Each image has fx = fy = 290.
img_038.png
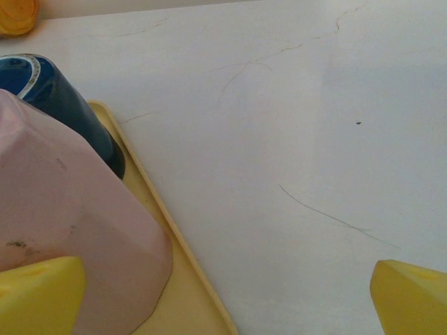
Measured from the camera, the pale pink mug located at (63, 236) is ten centimetres away.
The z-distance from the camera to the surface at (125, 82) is thirty centimetres.
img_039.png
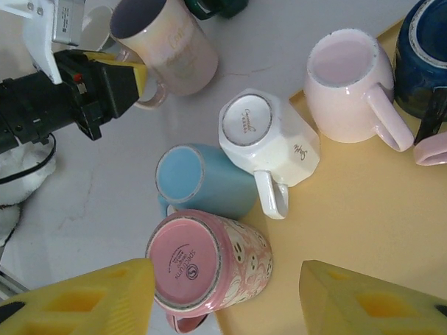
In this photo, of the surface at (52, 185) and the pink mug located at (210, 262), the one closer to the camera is the pink mug located at (210, 262).
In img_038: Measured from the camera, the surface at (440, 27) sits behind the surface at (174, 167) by five centimetres.
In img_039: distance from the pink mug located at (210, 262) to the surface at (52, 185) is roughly forty-five centimetres
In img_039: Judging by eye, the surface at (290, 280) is thirty centimetres from the camera.
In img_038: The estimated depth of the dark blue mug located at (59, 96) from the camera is sixteen centimetres.
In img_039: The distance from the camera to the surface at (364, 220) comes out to twenty-eight centimetres.
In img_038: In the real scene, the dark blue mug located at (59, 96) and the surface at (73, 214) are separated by nine centimetres, point to point.
